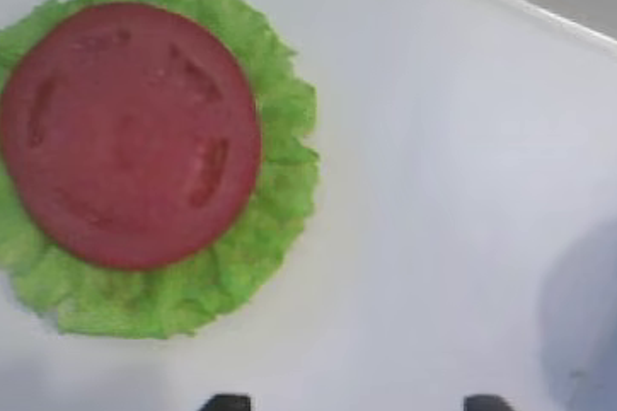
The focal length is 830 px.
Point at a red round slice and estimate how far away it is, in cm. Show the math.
Pixel: (128, 120)
Endpoints: (72, 16), (190, 252)
Apparent size = √((190 - 72)² + (252 - 16)²) = 264 px
Actual size ≈ 8.3 cm
Depth = focal length × actual size / apparent size = 830 × 8.3 / 264 = 26.1 cm
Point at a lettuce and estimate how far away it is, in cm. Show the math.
Pixel: (87, 299)
Endpoints: (44, 4), (236, 308)
Apparent size = √((236 - 44)² + (308 - 4)²) = 360 px
Actual size ≈ 12.2 cm
Depth = focal length × actual size / apparent size = 830 × 12.2 / 360 = 28.1 cm
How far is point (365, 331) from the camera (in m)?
0.294
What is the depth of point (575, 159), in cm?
29.5
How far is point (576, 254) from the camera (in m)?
0.295
